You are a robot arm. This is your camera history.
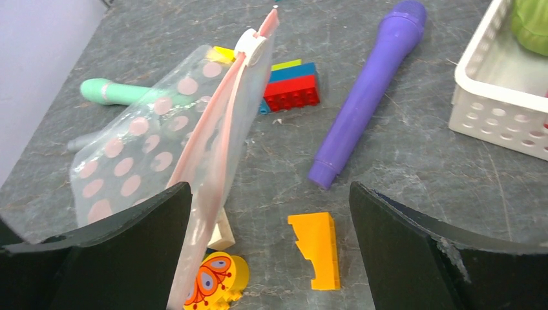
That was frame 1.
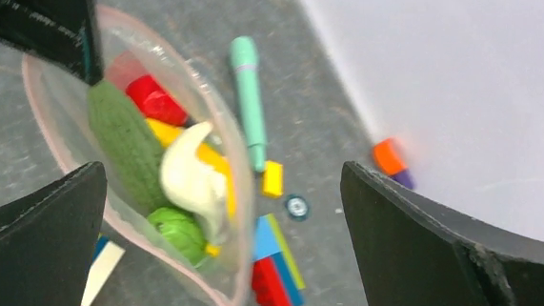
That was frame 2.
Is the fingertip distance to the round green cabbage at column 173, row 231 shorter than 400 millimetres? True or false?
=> true
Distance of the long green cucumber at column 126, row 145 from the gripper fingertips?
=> 168 millimetres
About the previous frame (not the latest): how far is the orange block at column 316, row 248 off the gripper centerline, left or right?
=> right: 40 millimetres
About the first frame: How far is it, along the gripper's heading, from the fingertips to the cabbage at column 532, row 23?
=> 162 millimetres
